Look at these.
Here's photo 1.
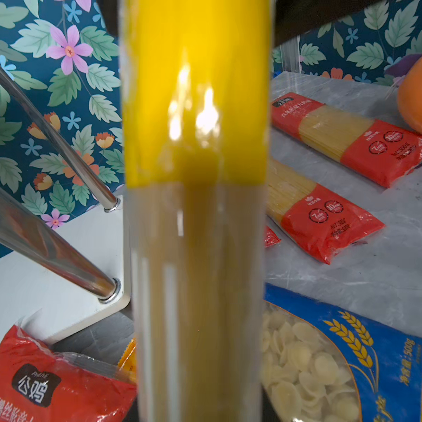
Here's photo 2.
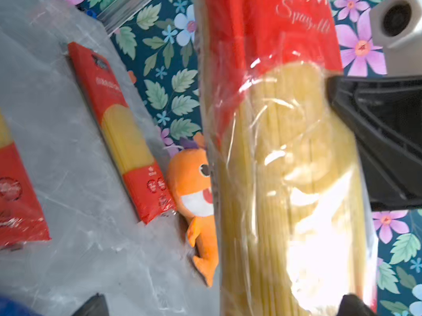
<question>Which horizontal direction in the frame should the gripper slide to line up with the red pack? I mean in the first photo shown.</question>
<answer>Right.</answer>
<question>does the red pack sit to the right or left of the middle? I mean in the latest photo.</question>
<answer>Left.</answer>
